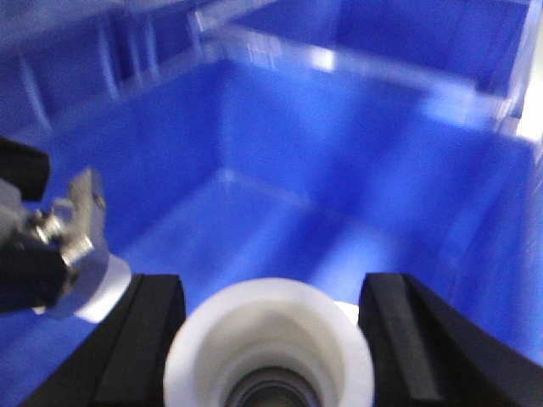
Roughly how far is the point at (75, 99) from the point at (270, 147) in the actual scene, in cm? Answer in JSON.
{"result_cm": 21.1}
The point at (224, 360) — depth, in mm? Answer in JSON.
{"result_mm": 98}
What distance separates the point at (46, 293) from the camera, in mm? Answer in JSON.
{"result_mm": 162}
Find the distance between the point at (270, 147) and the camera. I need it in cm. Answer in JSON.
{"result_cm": 46.3}
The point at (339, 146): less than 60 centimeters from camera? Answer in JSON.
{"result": true}
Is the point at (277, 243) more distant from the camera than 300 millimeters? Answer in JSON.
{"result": true}
